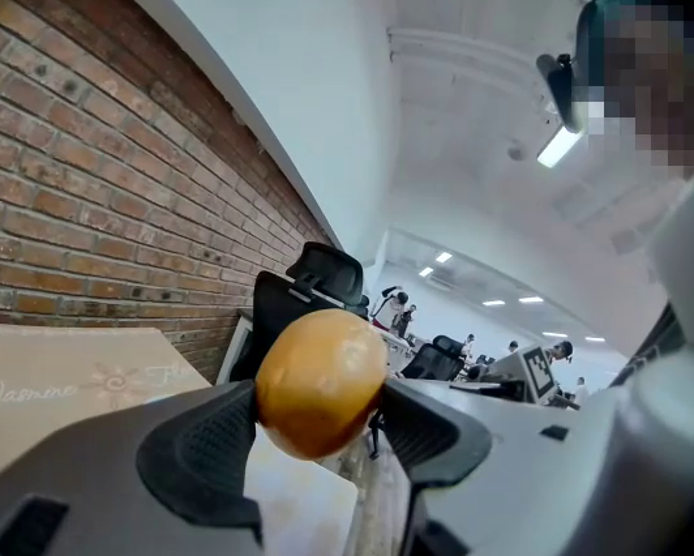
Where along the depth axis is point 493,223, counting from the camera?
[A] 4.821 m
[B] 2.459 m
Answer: [B]
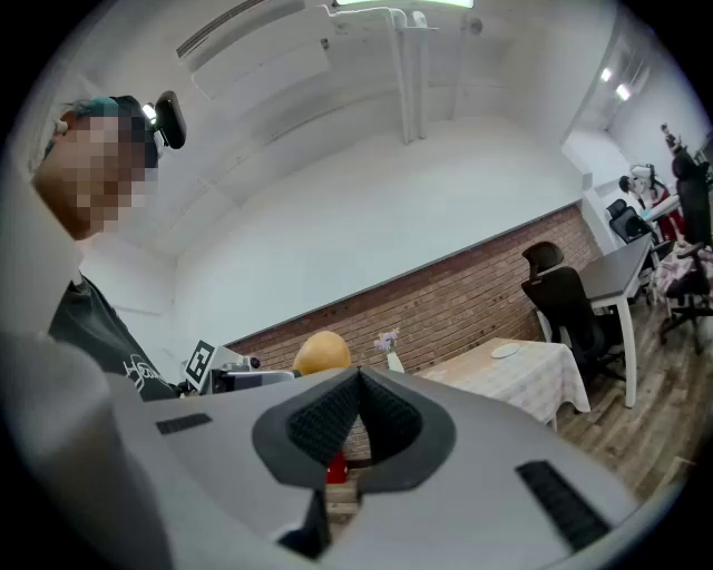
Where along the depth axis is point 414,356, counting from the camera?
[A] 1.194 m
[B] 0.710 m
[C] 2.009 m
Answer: [A]
